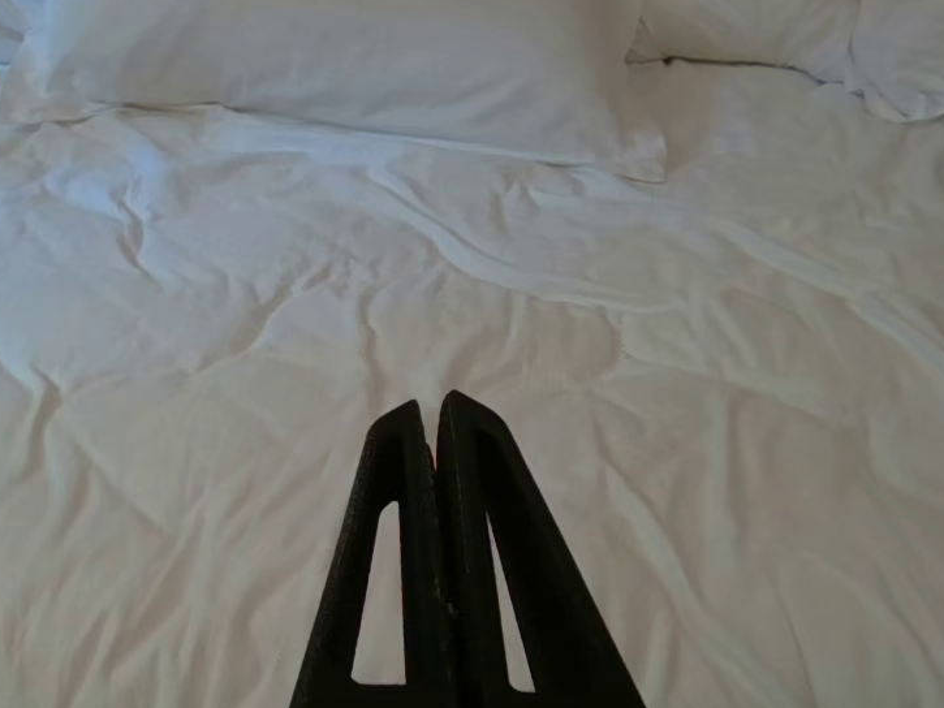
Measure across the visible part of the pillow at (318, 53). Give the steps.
Actual size ≈ 74.0 cm
Endpoints: (33, 27), (627, 82)
Apparent size = √((627 - 33)² + (82 - 27)²) = 597 px
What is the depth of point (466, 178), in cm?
89.5
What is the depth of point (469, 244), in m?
0.802
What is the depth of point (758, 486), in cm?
55.2
